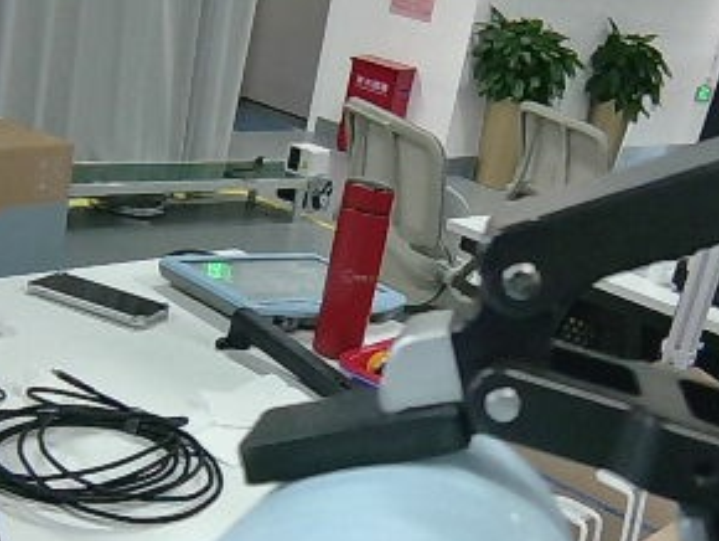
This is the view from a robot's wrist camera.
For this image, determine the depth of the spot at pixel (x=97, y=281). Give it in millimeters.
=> It's 1474 mm away.
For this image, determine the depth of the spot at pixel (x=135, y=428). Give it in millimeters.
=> It's 1101 mm away.
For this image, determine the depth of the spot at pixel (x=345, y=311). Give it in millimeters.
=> It's 1464 mm away.
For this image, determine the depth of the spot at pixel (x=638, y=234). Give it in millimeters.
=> It's 181 mm away.
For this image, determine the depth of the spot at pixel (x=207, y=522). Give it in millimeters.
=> It's 972 mm away.
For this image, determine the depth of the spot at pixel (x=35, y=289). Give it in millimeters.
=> It's 1413 mm away.
